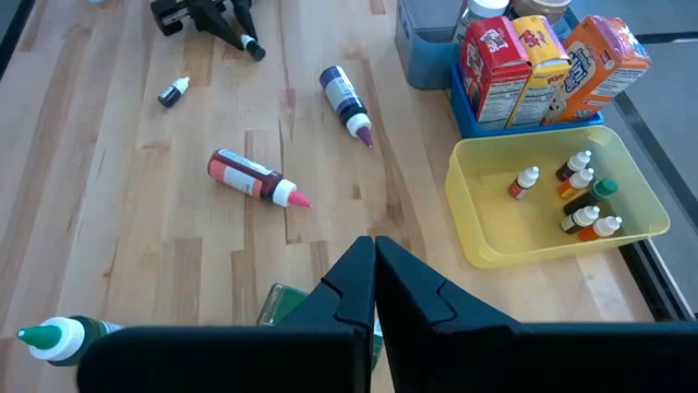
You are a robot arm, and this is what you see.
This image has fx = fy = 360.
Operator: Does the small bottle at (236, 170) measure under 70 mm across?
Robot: Yes
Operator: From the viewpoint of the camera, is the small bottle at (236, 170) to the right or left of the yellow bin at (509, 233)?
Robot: Left
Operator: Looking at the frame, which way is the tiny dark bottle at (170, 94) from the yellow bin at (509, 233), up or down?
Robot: Up
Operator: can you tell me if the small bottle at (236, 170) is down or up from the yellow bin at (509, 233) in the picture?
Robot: Up
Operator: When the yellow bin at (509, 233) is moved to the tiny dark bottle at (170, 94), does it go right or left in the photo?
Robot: Left
